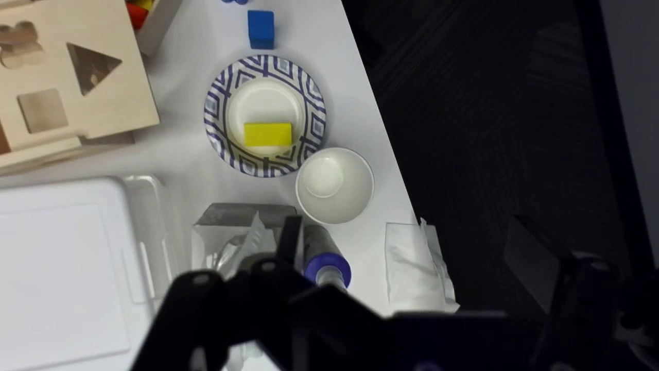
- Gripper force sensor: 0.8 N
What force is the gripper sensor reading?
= 0.8 N
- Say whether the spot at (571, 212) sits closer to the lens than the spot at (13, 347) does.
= no
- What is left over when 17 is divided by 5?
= 2
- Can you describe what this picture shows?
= A white table seen from above holds a patterned plate, a white cup, some coloured blocks, a shape-sorting box and a few packets, with dark gripper parts along the bottom.
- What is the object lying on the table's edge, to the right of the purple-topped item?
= It looks like a white, crinkled packet or pouch.
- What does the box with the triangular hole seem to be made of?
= It seems to be made of light-coloured wood.
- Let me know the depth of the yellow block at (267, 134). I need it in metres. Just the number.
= 0.486
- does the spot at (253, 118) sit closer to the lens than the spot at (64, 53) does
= no
